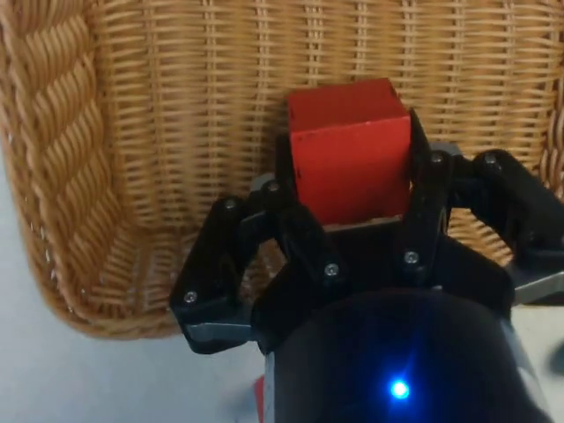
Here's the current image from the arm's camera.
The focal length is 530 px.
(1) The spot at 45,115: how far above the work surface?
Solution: 5.0 cm.
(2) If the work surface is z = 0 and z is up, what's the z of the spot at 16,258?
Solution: 0.0 cm.
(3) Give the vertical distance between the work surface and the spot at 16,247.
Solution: 0.0 cm.
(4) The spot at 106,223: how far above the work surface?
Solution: 2.4 cm.
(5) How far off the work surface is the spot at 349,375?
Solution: 19.6 cm.
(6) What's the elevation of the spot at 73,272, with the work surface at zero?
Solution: 5.6 cm.
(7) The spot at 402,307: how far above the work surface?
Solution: 18.3 cm.
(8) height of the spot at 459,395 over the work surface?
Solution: 20.5 cm.
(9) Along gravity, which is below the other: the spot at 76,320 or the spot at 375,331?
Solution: The spot at 76,320.
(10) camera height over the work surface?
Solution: 27.3 cm.
